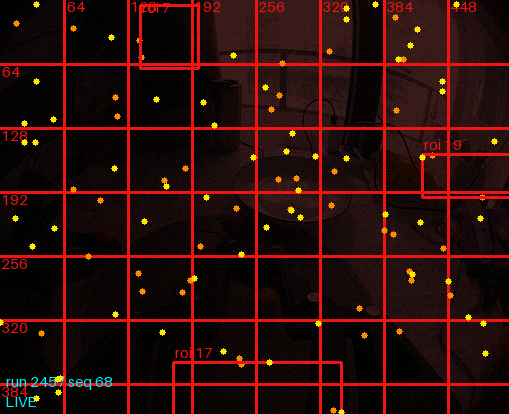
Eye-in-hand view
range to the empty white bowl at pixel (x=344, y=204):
25.2 cm
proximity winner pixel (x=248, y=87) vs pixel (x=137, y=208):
Pixel (x=137, y=208)
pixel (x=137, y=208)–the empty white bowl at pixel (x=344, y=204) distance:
31.8 cm
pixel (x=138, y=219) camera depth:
26.4 cm
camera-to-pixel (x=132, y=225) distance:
25.6 cm
